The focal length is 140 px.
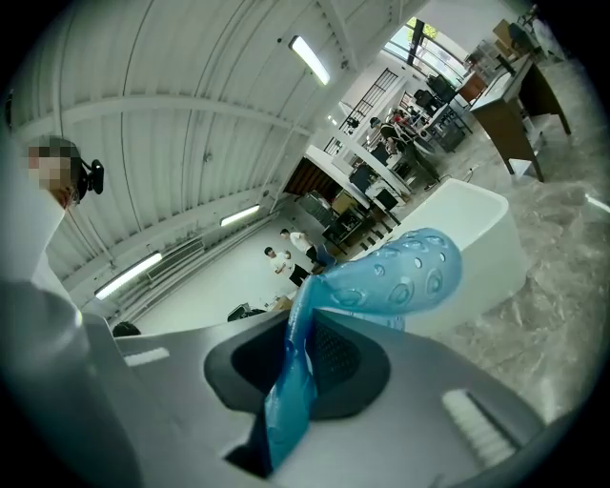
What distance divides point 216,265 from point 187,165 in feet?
8.82

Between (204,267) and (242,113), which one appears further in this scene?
(204,267)

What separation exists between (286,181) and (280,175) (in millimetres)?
228

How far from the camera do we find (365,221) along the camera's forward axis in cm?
344.4

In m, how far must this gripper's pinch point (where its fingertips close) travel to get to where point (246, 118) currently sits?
2.50

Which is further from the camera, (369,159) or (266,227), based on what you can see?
(266,227)

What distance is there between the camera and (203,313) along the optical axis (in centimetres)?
258.2

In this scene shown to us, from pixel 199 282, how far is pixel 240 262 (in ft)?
4.05

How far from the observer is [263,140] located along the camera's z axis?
7.599 feet

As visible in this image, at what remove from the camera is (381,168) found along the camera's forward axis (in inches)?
107.42

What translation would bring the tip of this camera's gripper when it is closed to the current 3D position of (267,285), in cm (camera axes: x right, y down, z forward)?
(-98.2, 123.8, 380.7)

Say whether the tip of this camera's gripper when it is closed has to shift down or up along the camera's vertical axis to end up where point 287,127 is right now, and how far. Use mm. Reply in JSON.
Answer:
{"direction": "up", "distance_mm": 2130}

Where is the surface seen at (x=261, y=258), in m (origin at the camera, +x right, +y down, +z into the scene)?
(-1.244, 0.581, 4.295)

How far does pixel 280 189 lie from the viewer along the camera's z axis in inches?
161.30

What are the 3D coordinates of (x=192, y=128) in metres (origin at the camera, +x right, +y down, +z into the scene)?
(-1.245, -1.261, 1.143)

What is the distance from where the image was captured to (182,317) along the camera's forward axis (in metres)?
2.25

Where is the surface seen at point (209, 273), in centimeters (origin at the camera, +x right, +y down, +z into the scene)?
(-234.0, 83.9, 322.1)

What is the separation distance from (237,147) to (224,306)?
3281mm

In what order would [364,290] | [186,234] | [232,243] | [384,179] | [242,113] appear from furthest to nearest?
[232,243], [384,179], [186,234], [242,113], [364,290]

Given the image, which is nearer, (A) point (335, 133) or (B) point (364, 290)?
(B) point (364, 290)

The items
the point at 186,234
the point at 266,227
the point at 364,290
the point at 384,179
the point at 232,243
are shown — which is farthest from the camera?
the point at 266,227

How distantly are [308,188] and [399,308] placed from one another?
5.11 metres

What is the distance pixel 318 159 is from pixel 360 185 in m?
1.43

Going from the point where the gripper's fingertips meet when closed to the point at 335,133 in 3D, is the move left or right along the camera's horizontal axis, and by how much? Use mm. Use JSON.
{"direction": "right", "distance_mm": 763}

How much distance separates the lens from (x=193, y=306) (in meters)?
2.54

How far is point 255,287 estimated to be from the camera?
3727 mm

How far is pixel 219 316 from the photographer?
8.980 ft
